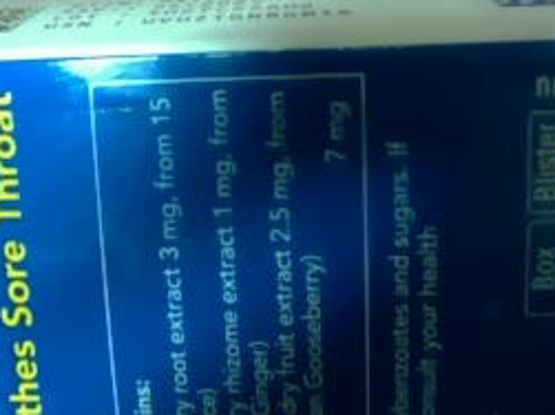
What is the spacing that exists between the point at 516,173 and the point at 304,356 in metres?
0.03

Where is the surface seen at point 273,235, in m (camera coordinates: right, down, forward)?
(0.000, 0.003, 0.068)

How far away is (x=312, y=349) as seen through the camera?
0.07 meters

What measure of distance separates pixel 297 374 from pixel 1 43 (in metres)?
0.04

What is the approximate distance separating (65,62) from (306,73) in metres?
0.02

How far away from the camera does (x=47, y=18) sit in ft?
0.23

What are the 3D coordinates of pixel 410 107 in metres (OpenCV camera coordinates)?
(0.012, -0.009, 0.064)

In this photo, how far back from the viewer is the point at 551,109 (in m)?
0.06

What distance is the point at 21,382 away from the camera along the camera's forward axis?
2.90 inches

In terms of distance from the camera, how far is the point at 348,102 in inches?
2.53

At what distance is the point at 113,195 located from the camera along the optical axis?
2.67 inches

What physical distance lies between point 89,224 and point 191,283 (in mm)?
11

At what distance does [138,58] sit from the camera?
6.3 cm

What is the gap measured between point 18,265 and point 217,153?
2.3 centimetres

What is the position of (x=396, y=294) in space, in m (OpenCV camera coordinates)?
(0.011, 0.008, 0.070)

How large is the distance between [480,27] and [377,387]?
0.120 feet

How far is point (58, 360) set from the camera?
0.07 m

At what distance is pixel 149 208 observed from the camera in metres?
0.07
